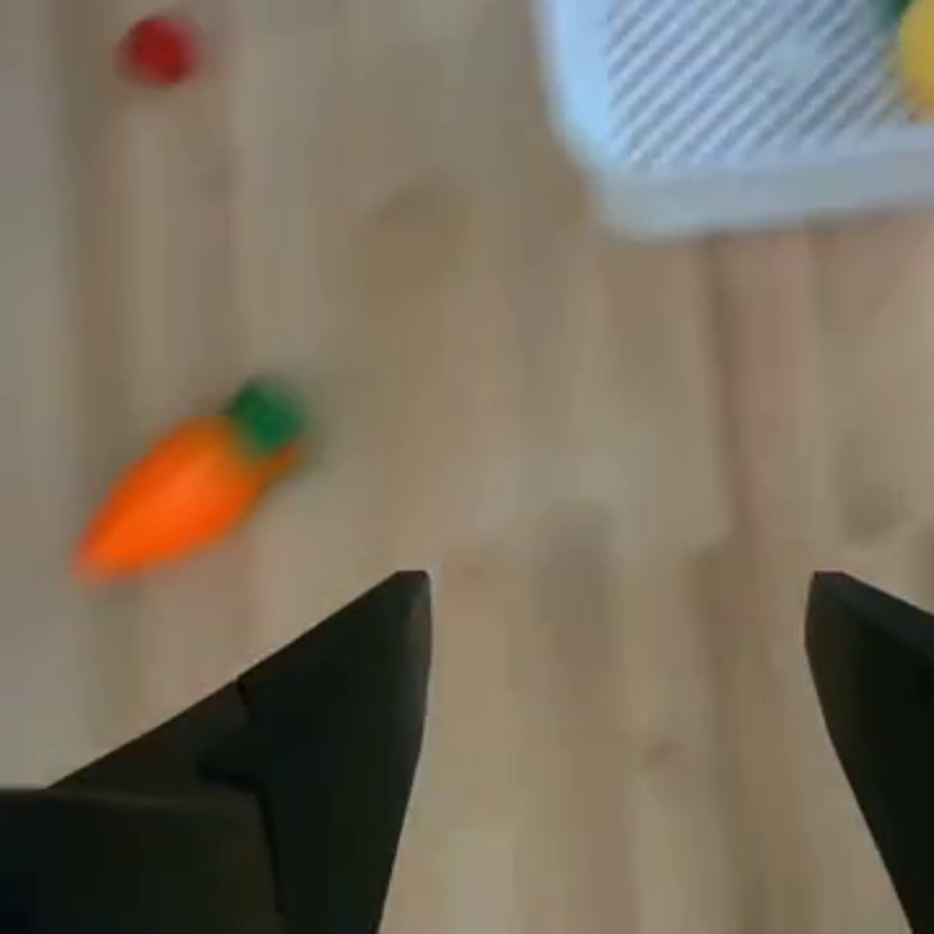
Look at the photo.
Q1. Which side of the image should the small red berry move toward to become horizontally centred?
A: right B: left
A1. A

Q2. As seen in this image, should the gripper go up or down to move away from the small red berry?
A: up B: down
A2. B

